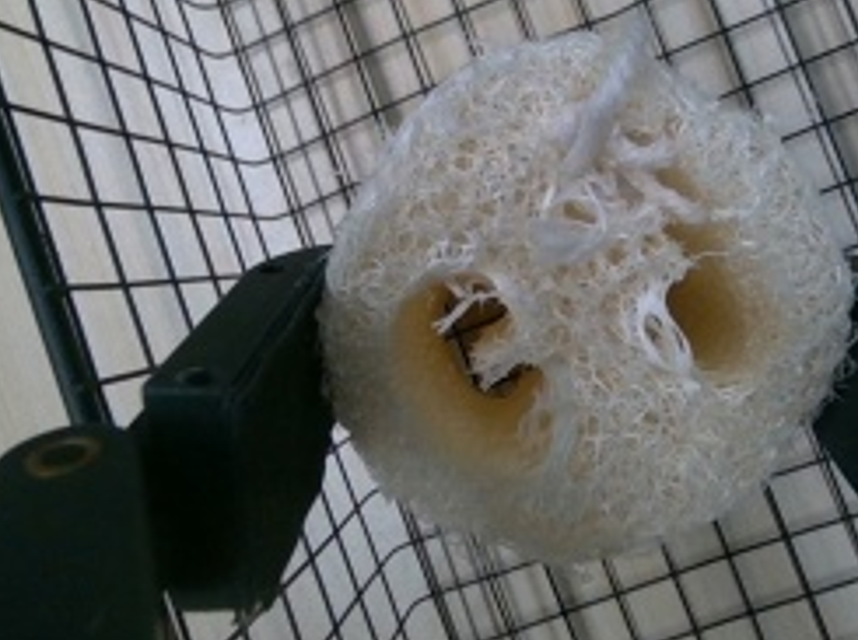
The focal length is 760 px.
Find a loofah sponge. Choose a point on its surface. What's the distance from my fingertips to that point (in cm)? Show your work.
Where the fingertips would meet: pixel (559, 285), depth ≈ 11.2 cm
Loofah sponge: pixel (586, 323), depth ≈ 7.8 cm
Ahead = object depth - fingertip depth = 7.8 - 11.2 = -3.4 cm
Right of the fingertips ≈ 0.0 cm
Down from the fingertips ≈ 0.2 cm
Distance = √(ahead² + right² + down²) = √((-3.4)² + 0.0² + 0.2²) = 3.4 cm
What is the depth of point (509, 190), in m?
0.078
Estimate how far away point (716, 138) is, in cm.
7.9
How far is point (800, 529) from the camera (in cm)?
16.1
